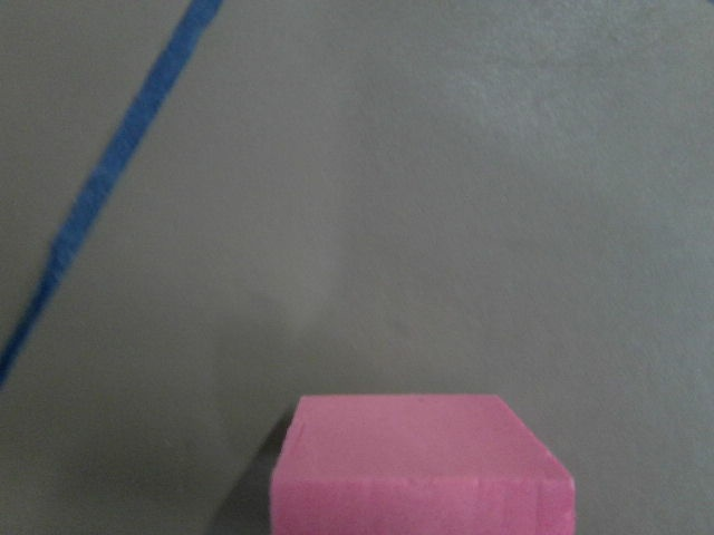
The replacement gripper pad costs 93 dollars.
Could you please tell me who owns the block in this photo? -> Sorry, I can't tell.
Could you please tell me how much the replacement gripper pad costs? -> The replacement gripper pad costs 93 dollars.
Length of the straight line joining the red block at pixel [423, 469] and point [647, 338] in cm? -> About 11.9 centimeters.
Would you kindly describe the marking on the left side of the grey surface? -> There is a blue stripe running diagonally across the surface.
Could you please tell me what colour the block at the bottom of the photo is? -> The block is pink.
